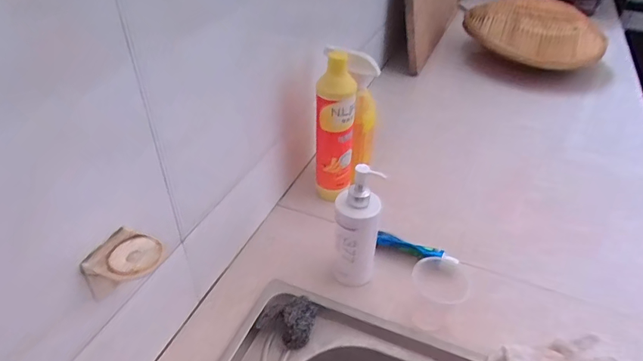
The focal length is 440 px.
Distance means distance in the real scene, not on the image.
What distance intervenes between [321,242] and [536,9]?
90.0cm

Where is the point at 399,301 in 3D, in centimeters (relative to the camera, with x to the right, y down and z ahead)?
(10.2, 16.0, 57.6)

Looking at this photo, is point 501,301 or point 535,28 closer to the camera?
point 501,301

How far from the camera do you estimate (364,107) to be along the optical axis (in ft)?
2.285

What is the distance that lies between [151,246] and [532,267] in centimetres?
52.5

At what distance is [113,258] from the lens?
372 mm

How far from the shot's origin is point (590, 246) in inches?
26.57

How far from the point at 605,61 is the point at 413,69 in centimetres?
52.4

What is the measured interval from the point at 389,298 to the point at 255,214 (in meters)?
0.257

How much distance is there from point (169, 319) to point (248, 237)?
0.180 m

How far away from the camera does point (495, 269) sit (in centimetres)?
62.2

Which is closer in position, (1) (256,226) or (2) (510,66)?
(1) (256,226)

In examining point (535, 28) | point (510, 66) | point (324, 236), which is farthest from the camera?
point (510, 66)

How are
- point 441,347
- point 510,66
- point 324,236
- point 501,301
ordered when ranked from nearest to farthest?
point 441,347 < point 501,301 < point 324,236 < point 510,66

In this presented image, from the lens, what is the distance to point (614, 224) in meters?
0.714

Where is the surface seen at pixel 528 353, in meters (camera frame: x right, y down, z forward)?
(0.235, 0.197, 0.496)

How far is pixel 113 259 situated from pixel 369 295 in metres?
0.332

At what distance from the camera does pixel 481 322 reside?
1.856ft

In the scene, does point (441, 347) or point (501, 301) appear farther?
point (501, 301)

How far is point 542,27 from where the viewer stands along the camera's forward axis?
106.7 cm

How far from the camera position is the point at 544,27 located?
1.067 m

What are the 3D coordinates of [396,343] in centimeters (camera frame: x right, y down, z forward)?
(9.1, 19.9, 53.3)

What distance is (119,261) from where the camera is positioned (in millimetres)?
370
